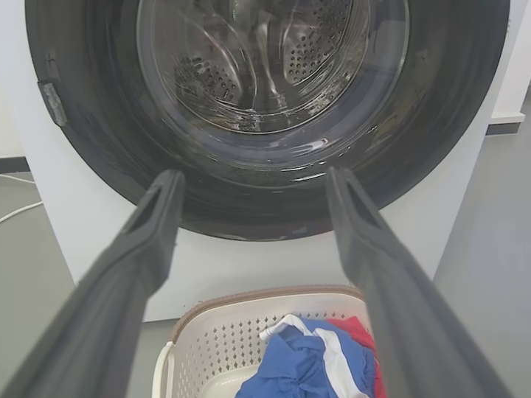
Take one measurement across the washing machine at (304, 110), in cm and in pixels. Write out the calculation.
Actual size ≈ 59.1 cm
Edges: (12, 110), (491, 110)
Apparent size = 491 - 12 = 479 px
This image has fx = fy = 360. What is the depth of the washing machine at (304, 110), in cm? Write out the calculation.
Distance = focal length × actual size / apparent size = 360 × 59.1 / 479 = 44.4 cm
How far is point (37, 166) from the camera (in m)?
0.438
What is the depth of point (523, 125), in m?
1.305
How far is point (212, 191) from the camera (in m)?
0.464
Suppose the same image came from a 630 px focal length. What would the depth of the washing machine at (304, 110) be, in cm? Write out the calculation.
Distance = focal length × actual size / apparent size = 630 × 59.1 / 479 = 77.7 cm
